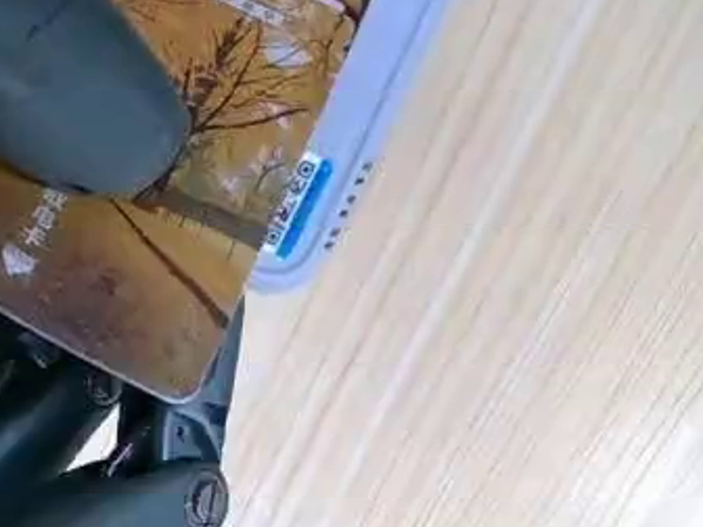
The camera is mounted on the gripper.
estimated 3D distance, the spot at pixel (258, 456) to the spot at pixel (601, 371): 10.1 centimeters
shallower of the spot at pixel (258, 456) and the spot at pixel (701, 199): the spot at pixel (258, 456)
depth gap the spot at pixel (565, 417) vs the spot at pixel (555, 97): 3.9 centimeters
the spot at pixel (601, 371) camera depth: 26.7 centimeters
